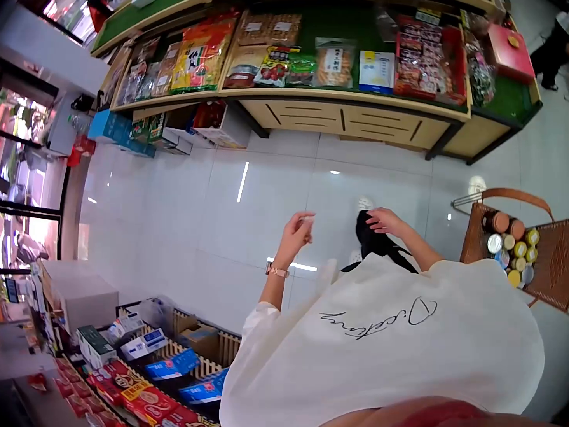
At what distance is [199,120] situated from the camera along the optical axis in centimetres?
143.3

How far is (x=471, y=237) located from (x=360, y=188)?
742mm

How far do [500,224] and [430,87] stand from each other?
69.0 centimetres

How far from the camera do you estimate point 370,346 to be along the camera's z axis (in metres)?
0.234

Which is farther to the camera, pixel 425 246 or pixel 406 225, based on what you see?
pixel 406 225

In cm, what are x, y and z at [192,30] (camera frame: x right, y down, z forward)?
(-60.4, -108.7, 104.7)

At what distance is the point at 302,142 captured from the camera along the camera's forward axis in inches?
63.08

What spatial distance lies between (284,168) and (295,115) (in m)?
0.402

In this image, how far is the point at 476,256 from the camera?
0.859 meters

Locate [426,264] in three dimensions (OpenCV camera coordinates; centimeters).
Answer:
(30.7, 11.6, 44.8)

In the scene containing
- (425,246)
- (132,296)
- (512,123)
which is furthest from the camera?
(132,296)

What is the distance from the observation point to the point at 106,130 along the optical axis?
1.410m

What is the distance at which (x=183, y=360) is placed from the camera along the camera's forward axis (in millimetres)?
1090

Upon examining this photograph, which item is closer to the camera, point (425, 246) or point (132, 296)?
point (425, 246)

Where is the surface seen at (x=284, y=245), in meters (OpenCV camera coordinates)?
(0.000, 0.073, 0.544)

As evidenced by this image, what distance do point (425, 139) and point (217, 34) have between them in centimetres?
133.6

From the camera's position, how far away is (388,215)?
0.608m

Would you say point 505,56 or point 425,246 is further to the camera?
point 505,56

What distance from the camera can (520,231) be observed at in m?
0.676

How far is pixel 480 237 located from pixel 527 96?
0.902 meters

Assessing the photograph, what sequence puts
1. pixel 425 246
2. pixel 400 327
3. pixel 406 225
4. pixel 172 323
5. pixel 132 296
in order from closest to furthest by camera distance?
pixel 400 327 < pixel 425 246 < pixel 406 225 < pixel 172 323 < pixel 132 296

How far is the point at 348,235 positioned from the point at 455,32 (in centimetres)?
130.1

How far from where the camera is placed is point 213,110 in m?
1.497
